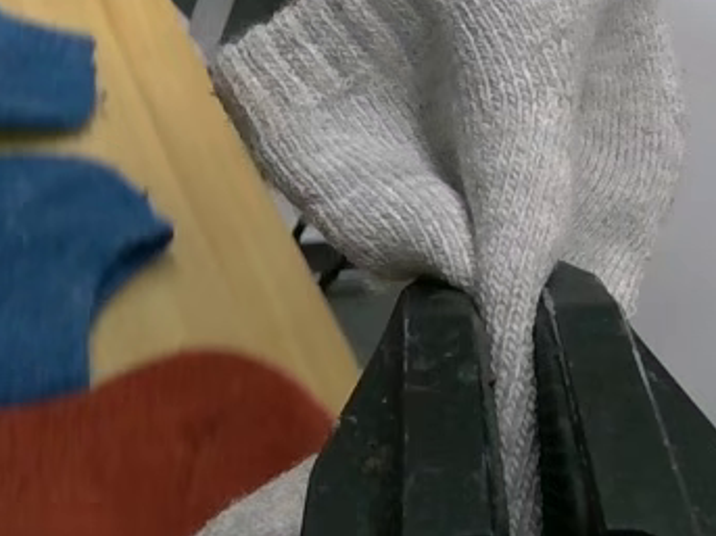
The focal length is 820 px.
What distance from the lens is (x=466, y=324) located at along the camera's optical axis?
0.257 feet

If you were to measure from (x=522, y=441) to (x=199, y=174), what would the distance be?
0.842ft

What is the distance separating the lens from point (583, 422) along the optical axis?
0.065m

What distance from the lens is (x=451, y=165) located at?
3.73 inches

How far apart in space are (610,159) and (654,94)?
0.54 inches

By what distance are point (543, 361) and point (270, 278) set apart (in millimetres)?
227

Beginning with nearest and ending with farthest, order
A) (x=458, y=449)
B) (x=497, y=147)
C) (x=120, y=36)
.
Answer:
(x=458, y=449), (x=497, y=147), (x=120, y=36)

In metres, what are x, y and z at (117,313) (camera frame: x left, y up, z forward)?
(0.075, -0.014, 0.263)

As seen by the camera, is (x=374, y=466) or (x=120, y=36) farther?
(x=120, y=36)

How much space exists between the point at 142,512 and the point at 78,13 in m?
0.215

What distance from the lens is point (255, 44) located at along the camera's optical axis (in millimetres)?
106

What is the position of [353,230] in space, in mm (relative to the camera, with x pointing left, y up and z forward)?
(0, 5, 96)

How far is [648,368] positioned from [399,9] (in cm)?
5.5

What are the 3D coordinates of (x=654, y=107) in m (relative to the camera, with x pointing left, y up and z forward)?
(-0.045, 0.024, 0.117)

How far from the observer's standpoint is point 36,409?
0.756ft

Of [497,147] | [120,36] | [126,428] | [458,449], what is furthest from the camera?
[120,36]

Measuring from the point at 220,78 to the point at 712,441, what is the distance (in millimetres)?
75

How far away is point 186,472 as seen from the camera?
0.236m

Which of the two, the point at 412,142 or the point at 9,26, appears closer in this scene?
the point at 412,142

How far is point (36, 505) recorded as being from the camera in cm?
21.5

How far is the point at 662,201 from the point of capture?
11.8 centimetres

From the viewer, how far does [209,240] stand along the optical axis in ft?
0.973

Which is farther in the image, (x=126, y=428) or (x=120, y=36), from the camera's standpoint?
(x=120, y=36)
